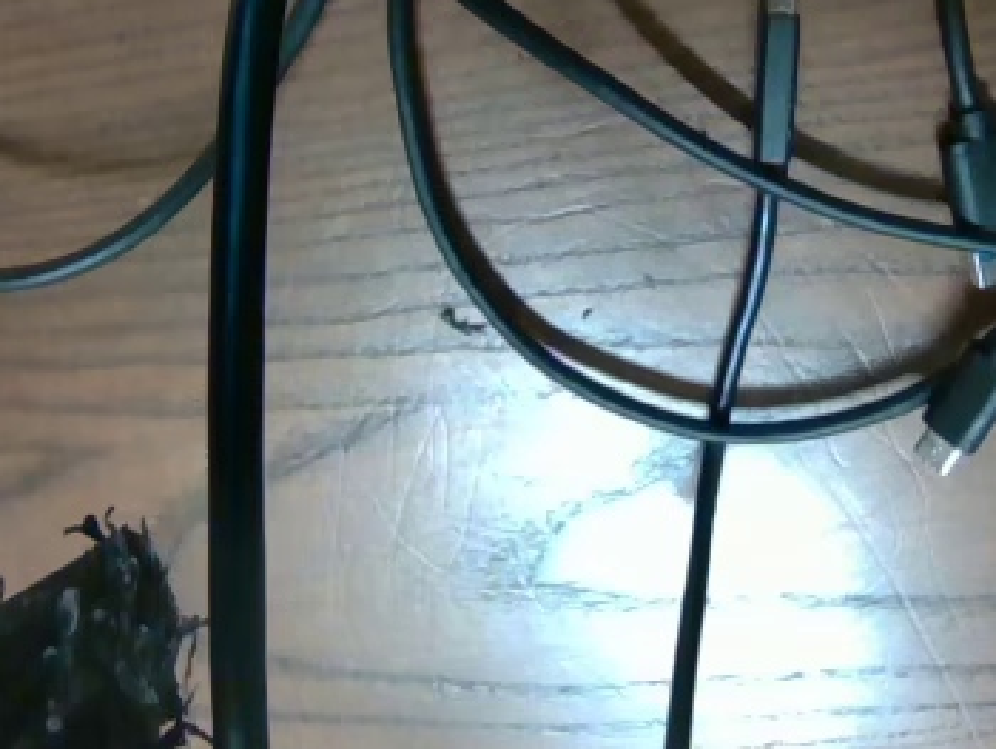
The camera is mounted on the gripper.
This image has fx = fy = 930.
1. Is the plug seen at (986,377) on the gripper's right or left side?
Right.
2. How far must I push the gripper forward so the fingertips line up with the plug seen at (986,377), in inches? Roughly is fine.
3 inches.
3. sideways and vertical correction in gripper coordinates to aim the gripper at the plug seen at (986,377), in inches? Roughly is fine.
3 inches right / 1 inch down.
